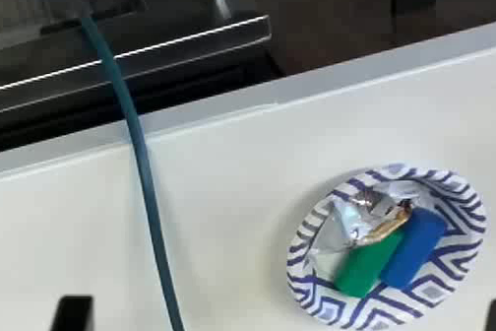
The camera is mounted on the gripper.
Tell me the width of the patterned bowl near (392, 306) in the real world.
14.8 centimeters or so.
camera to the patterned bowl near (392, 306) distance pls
Its depth is about 57.7 centimeters.
